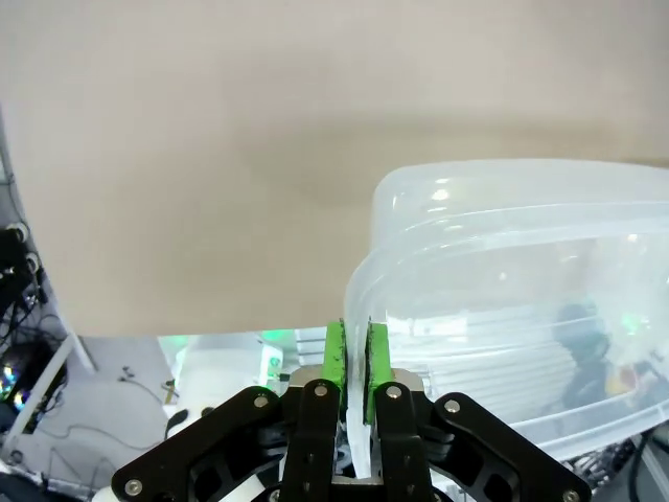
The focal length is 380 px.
How far away from the viewer does the spot at pixel [19, 300] sit in millimetres? A rough figure will do.

Approx. 1235 mm

How far away from the viewer does the spot at pixel [304, 208] sit in millimetres? A rough figure will do.

Approx. 363 mm

How far away from the viewer does the spot at pixel [91, 401] sit in millimetres? A rough figure will do.

Approx. 1727 mm

How far away from the viewer does the spot at pixel [609, 90] sit in millimetres? A rough figure will do.

Approx. 309 mm

How far away from the viewer does the spot at pixel [56, 474] sit in millimetres? A rough figure will do.

Approx. 2180 mm

How far away from the viewer does the spot at pixel [606, 95] sit in millimetres? A rough figure will do.

Approx. 312 mm

From where this photo was taken, how far away is the spot at pixel [248, 89] in millimetres? A rough figure will do.

Approx. 306 mm

The spot at pixel [248, 89] is how far from the spot at pixel [91, 401] in millimetres? A rough figure will do.

Approx. 2153 mm

